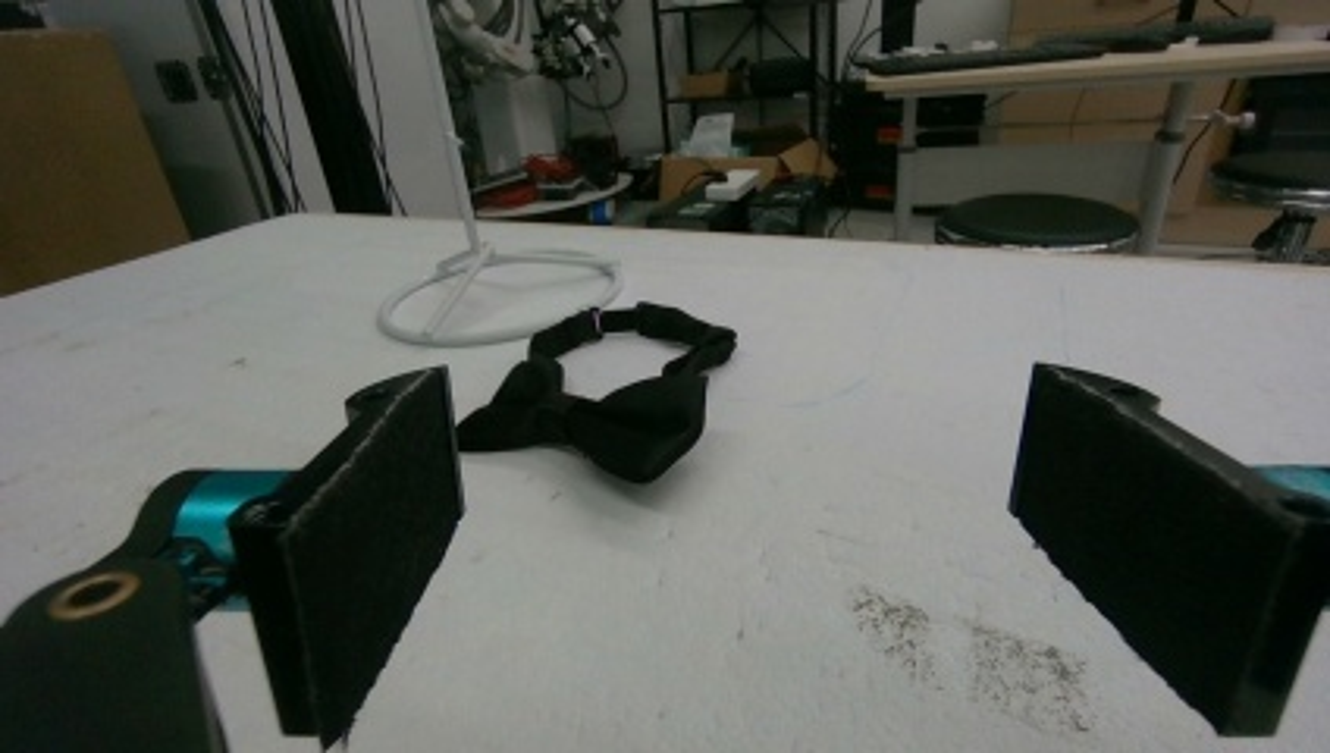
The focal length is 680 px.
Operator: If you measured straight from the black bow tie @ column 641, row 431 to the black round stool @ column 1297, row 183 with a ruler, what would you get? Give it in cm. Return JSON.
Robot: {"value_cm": 142.9}
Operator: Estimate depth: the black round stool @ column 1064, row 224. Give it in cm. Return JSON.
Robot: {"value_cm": 112.0}
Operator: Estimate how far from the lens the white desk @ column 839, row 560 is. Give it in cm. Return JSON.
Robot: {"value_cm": 18.4}
